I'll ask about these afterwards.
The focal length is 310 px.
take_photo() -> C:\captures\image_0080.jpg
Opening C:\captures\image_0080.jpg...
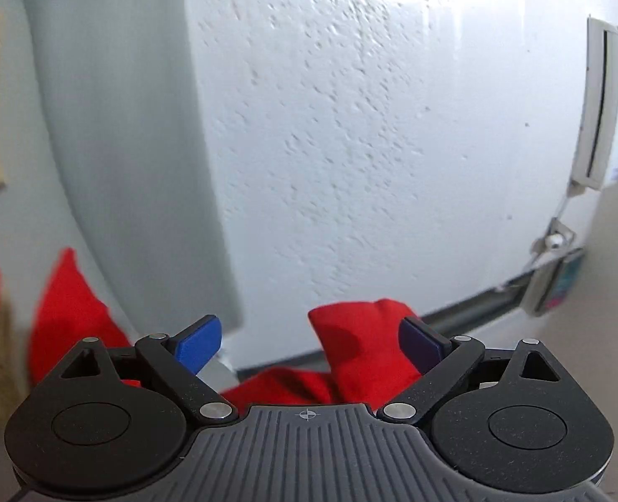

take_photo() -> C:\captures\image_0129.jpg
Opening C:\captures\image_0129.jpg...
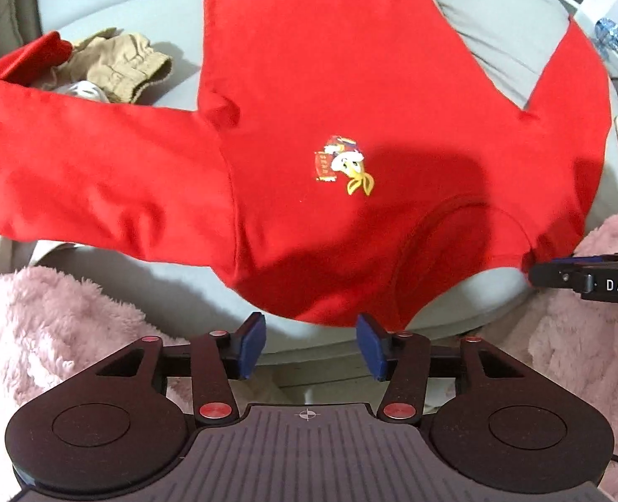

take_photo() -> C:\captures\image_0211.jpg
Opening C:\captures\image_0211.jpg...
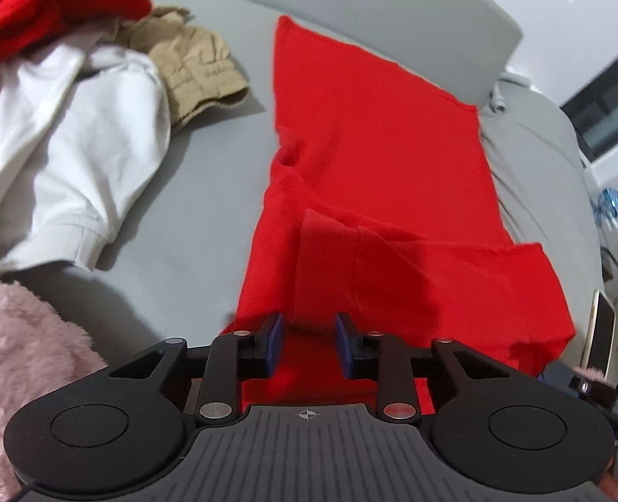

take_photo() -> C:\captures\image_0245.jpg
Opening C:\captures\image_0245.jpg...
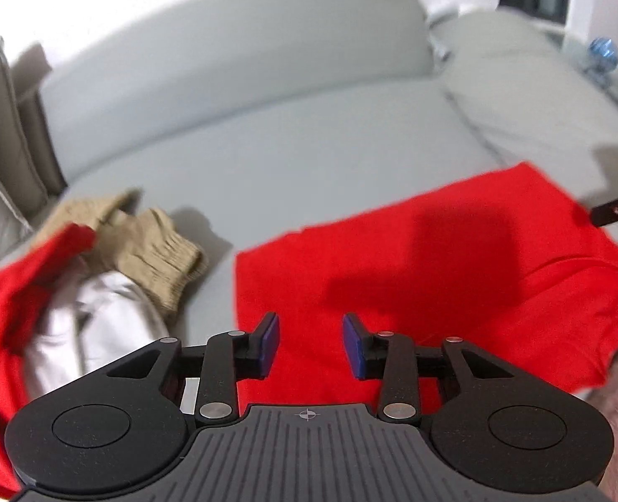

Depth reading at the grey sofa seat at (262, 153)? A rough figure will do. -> 46 centimeters.
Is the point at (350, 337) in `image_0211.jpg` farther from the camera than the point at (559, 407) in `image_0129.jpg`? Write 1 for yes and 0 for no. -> 1
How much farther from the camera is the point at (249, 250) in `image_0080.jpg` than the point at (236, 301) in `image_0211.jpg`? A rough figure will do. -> 59 centimeters.
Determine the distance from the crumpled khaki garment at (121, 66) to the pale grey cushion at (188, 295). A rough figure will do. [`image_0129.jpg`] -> 25 centimeters.
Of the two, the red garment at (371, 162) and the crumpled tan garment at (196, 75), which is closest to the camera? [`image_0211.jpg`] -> The crumpled tan garment.
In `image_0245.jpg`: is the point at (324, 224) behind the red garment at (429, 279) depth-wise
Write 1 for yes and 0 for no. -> 1
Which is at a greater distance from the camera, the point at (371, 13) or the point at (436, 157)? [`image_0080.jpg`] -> The point at (436, 157).
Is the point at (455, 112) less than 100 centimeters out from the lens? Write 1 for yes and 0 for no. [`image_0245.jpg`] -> 1
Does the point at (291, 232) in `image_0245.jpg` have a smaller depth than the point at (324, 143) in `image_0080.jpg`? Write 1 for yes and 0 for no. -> 1
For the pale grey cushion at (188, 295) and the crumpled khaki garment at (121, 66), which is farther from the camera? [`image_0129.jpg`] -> The crumpled khaki garment.
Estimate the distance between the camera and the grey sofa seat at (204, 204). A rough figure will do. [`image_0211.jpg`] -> 21 centimeters.
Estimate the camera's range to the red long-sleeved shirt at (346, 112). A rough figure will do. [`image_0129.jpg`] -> 25 centimeters.
